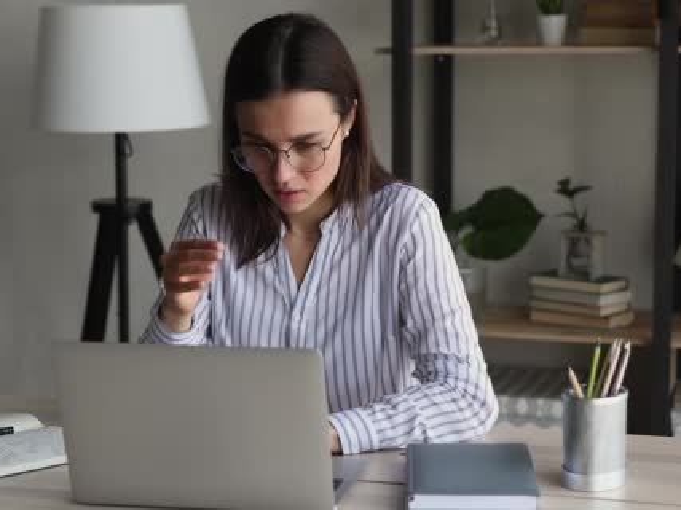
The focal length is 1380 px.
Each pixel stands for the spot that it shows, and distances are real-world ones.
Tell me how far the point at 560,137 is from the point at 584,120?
8 cm

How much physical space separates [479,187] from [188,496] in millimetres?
2213

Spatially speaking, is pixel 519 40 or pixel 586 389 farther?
pixel 519 40

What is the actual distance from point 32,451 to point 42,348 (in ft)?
7.87

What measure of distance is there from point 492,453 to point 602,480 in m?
0.14

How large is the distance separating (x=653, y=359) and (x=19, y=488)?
1919 mm

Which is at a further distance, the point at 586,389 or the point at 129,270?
the point at 129,270

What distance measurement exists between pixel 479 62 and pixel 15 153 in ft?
4.68

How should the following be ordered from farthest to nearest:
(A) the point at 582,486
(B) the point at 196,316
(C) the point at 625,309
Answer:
(C) the point at 625,309 → (B) the point at 196,316 → (A) the point at 582,486

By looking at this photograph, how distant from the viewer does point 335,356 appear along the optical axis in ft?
7.11

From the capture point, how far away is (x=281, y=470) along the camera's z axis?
158 centimetres

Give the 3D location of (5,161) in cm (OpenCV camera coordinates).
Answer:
(-100, -28, 412)

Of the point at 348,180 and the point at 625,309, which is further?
the point at 625,309

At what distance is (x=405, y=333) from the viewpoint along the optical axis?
2122mm

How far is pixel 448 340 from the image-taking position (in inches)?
79.6

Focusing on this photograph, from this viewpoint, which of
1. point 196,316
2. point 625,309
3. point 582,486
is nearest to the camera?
point 582,486

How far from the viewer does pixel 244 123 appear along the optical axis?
2.01m

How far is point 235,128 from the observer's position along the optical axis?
2.10 meters

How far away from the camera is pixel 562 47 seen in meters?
3.28

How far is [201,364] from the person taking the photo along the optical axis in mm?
1564

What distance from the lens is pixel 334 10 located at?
3700 millimetres

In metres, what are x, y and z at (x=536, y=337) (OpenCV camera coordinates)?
(0.47, 0.20, 3.35)

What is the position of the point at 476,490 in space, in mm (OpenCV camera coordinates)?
(154, 268, 1580)
